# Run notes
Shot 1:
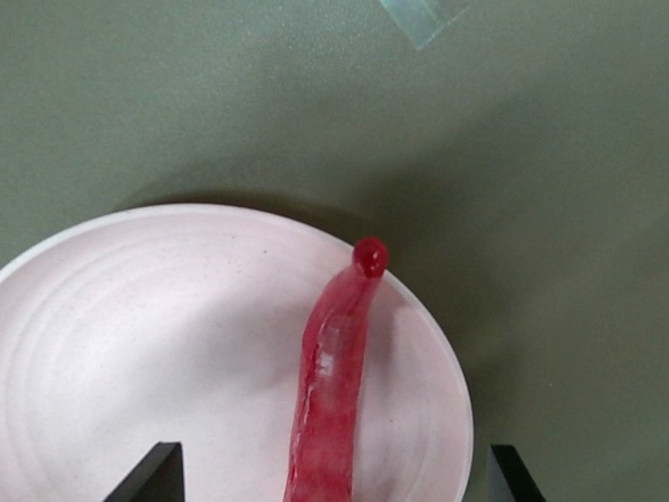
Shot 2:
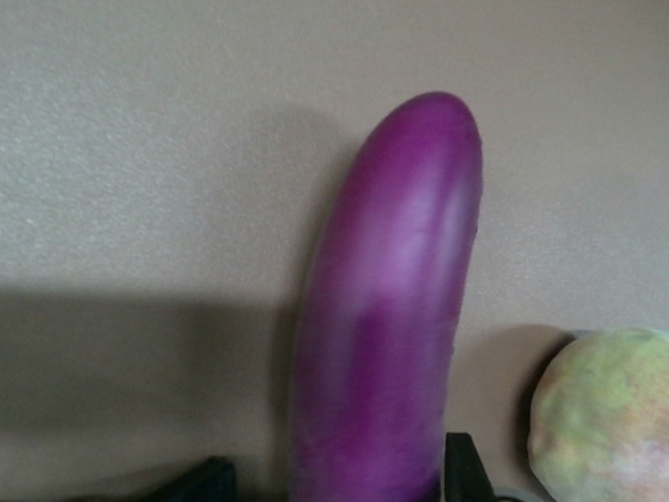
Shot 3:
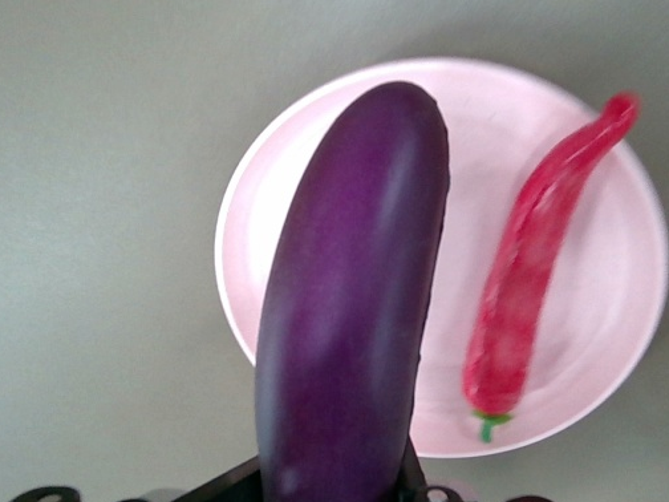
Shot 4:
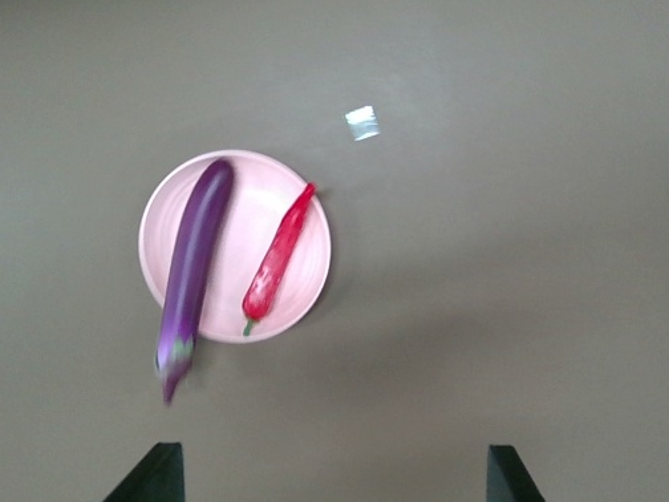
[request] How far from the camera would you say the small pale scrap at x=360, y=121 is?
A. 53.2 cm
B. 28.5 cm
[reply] A
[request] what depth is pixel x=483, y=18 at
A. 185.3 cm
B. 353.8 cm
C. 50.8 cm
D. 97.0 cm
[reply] C
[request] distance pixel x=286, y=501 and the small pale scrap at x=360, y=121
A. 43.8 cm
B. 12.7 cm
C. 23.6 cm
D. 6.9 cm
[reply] A
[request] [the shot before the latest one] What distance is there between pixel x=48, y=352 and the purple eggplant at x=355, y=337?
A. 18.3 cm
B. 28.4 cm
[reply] B
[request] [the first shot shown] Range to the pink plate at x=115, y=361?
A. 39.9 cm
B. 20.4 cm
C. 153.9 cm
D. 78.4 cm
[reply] B
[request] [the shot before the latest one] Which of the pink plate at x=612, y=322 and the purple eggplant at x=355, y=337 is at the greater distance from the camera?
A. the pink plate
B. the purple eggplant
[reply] A
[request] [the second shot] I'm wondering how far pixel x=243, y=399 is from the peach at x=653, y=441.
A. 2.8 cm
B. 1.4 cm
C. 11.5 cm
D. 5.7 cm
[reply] C
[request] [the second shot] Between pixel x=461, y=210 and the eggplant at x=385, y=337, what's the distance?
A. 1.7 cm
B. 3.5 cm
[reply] B
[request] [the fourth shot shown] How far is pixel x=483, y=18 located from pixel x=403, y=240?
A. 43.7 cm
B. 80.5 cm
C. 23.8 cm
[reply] C
